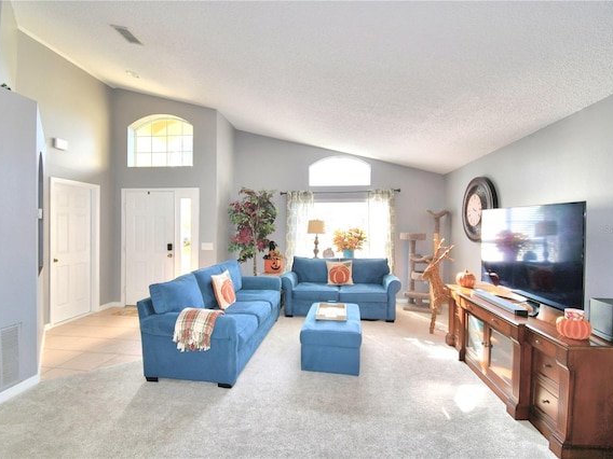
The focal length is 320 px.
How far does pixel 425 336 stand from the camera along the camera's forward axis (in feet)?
13.0

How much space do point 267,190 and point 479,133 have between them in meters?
3.61

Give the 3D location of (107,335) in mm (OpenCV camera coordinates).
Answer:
(-2465, 1315, 3915)

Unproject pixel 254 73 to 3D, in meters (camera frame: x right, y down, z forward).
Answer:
(-0.54, -1.60, 3.31)

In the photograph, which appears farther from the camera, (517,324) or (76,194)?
(76,194)

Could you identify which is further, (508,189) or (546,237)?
(508,189)

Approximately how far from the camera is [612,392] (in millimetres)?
1869

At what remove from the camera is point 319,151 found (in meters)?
5.89

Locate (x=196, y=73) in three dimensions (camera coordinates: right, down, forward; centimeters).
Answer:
(-129, -182, 374)

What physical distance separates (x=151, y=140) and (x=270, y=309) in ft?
12.1

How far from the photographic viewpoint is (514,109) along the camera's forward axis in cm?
279

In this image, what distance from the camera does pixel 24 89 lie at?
3.81m

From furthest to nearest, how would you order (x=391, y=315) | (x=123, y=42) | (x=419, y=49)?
1. (x=391, y=315)
2. (x=123, y=42)
3. (x=419, y=49)

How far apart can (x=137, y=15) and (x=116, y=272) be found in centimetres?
400

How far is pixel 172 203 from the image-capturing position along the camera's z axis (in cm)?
523

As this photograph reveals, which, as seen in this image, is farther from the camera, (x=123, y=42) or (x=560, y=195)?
(x=123, y=42)

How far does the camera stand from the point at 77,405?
7.80ft

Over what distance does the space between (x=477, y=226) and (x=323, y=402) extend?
3.13m

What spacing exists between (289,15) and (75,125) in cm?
398

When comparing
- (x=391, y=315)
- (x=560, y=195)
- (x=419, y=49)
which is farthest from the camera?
(x=391, y=315)

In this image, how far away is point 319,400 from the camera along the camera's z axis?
2.47 m

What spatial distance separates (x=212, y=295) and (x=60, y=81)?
3.66 meters

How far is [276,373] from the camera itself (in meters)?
2.91
